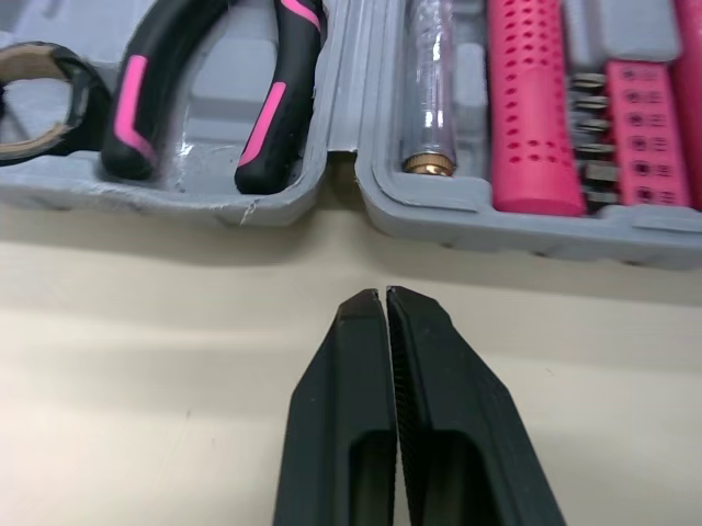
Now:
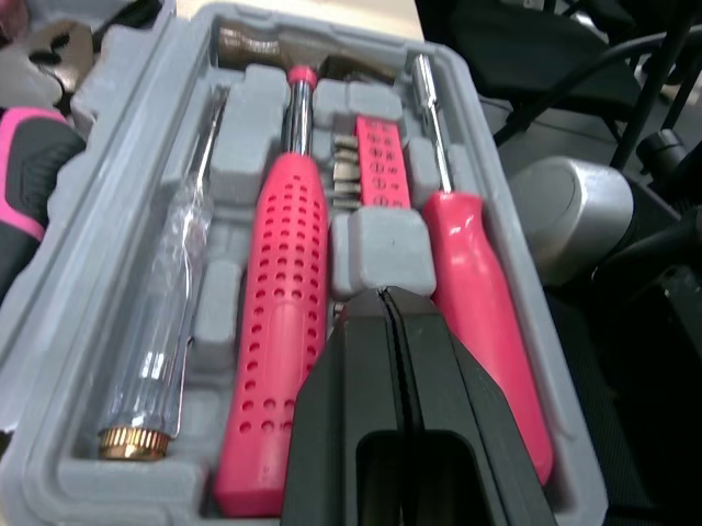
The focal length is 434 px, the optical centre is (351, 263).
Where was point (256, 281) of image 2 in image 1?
[503, 54]
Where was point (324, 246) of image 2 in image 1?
[559, 24]
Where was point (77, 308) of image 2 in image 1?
[374, 71]
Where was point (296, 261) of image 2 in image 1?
[540, 34]
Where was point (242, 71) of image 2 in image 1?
out of view
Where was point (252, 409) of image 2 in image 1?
[518, 147]
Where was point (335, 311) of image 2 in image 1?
[570, 82]
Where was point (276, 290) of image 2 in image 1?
[525, 60]
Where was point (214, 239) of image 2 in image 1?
[454, 25]
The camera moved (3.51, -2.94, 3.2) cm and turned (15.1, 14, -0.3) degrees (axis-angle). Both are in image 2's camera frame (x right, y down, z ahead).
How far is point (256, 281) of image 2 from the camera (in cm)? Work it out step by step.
Match in image 1: (503, 54)
Lens distortion: small
With the camera's turn undone = (503, 54) rotated by (-15.1, -14, 0.3) degrees = (384, 189)
Disparity in x = 384 − 256 = 128 px
Pixels from centre = 384 − 351 = 33 px
Depth = (focal length × move right − pixels from centre × move ahead) ÷ disparity = (434 × 3.51 − 33 × 3.2) ÷ 128 = (1523.34 − 105.6) ÷ 128 = 1417.74 ÷ 128 = 11.1 cm
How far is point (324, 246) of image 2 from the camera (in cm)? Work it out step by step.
Match in image 1: (559, 24)
Lens distortion: small
With the camera's turn undone = (559, 24) rotated by (-15.1, -14, 0.3) degrees = (428, 170)
Disparity in x = 428 − 324 = 104 px
Pixels from centre = 428 − 351 = 77 px
Depth = (focal length × move right − pixels from centre × move ahead) ÷ disparity = (434 × 3.51 − 77 × 3.2) ÷ 104 = (1523.34 − 246.4) ÷ 104 = 1276.94 ÷ 104 = 12.3 cm
